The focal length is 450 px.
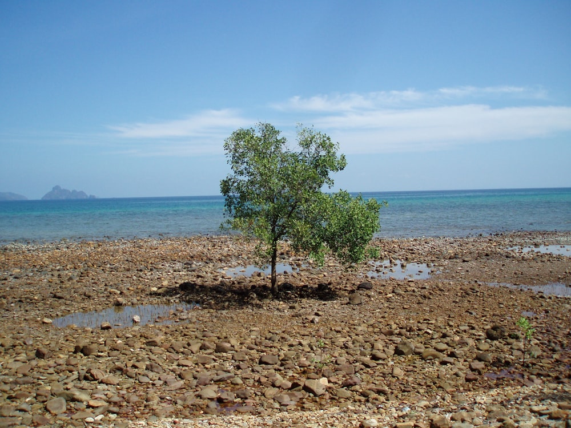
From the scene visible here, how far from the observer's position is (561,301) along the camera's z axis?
18.2 metres

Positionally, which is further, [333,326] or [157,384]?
[333,326]

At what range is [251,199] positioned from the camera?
63.2ft

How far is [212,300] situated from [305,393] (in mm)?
9705

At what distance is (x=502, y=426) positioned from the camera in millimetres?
8531

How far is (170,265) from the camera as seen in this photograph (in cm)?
2823

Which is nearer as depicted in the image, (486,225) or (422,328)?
(422,328)

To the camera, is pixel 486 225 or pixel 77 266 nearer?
pixel 77 266

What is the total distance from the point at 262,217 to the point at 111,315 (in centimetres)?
698

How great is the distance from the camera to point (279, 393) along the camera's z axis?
1034 centimetres

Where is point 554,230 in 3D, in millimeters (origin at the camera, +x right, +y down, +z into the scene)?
(28565, 1787, 48156)

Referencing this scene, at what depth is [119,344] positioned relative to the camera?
13125mm

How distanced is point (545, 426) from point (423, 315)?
27.1 ft

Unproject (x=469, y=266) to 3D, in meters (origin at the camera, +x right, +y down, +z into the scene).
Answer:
(11.12, 3.19, 27.41)

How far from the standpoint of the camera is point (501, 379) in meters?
11.0

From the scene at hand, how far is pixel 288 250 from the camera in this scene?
33.7 meters

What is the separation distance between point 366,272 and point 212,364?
15.7 m

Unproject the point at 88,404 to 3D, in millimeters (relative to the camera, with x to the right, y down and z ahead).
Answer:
(-4187, 4054, 9633)

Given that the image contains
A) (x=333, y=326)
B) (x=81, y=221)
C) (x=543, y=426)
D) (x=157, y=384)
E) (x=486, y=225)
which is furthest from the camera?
(x=81, y=221)

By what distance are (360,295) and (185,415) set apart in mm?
11594

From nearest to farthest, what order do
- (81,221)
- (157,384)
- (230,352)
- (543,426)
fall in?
(543,426), (157,384), (230,352), (81,221)

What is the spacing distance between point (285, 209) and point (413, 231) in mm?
35200

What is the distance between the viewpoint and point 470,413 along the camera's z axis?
29.8 feet
